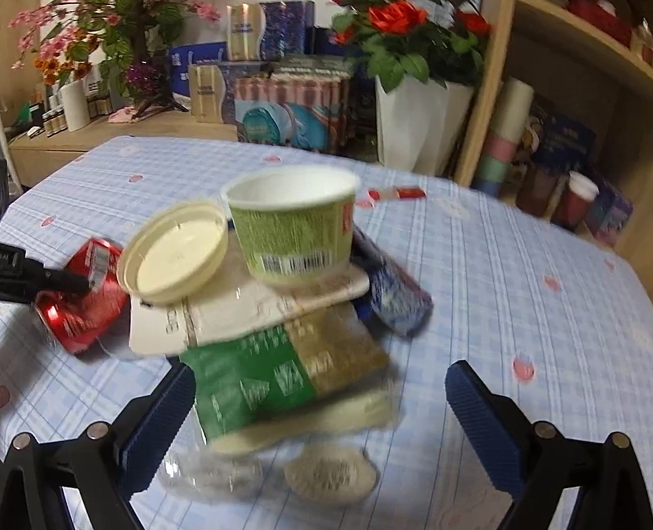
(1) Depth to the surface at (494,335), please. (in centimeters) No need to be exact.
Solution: About 25 centimeters.
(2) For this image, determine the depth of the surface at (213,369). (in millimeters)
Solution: About 154 millimeters.
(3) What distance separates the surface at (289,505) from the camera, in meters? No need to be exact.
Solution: About 0.14 meters.
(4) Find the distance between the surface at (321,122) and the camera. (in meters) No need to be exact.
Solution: About 0.50 meters.
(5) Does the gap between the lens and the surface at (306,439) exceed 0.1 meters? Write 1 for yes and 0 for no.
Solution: 1
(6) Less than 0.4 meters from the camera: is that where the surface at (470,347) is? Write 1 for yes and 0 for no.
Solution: 1
